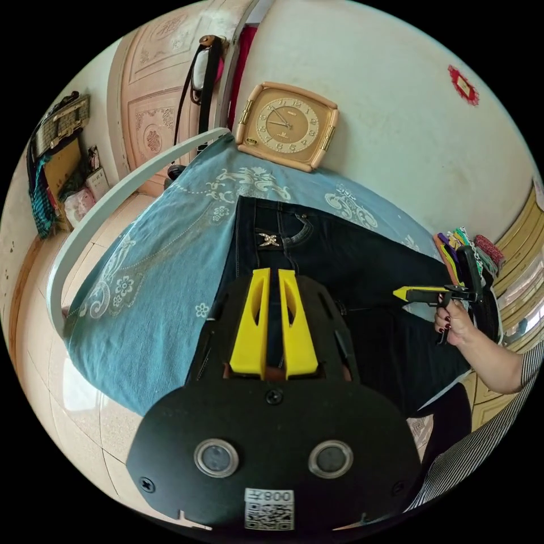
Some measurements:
If I'm looking through this camera, how far away is point (369, 202)? (Unit: cm) Roughly is fine. Say it as you would aloud.
eighty-two centimetres
Can you tell how much farther the camera is from point (273, 182) than from point (255, 203)? (Unit: cm) Roughly is fine. Say it as you would aloud.
sixteen centimetres
Say whether point (326, 141) is located less than 30 centimetres from the camera that shot this. Reply YES or NO.
NO
From this vantage point, how far off is point (250, 170)? (Unit: cm) Roughly is fine. Say it as you would aloud.
sixty-four centimetres
Measure point (254, 139) to point (273, 182), straight line. (Unit: cm) Roughly is fine. Say it as you would aloud.
thirty-nine centimetres
Distance between point (369, 202) and point (255, 203) please
(Unit: cm) Roughly is fine. Say it as you would aloud.
seventy-eight centimetres
